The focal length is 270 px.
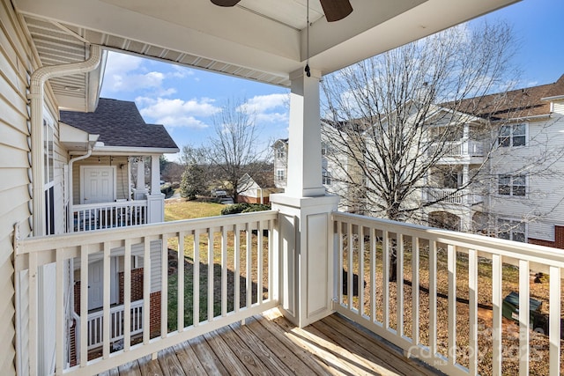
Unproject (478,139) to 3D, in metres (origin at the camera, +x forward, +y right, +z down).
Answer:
(5.57, 3.98, -0.98)

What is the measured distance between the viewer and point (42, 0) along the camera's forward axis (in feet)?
5.21

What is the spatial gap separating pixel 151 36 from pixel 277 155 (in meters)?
8.87

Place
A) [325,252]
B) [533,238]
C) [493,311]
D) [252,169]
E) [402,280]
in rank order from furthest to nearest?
[252,169], [533,238], [325,252], [402,280], [493,311]

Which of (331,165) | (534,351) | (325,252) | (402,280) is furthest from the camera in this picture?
(331,165)

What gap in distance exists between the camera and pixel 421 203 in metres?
6.04

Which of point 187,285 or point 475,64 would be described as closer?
point 475,64

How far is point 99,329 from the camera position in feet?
21.4

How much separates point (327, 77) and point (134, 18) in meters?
5.77

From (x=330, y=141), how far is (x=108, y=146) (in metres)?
5.64

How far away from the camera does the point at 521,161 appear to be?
516 cm

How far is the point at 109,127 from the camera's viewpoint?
808 centimetres

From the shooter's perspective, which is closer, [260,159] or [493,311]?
[493,311]

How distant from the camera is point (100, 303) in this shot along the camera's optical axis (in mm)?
7559

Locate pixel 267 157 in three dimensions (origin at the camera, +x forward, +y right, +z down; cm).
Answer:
(1159, -61, -130)

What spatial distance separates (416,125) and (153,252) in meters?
7.24

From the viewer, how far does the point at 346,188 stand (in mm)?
6957

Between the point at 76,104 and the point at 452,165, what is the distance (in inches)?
293

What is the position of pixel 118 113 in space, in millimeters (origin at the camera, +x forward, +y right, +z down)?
(9102, -5421, -2484)

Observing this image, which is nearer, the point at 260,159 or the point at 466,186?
the point at 466,186

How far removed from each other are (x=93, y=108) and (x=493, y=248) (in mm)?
6224

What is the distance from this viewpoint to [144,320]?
1.99m

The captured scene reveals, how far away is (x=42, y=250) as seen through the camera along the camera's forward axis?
1638mm
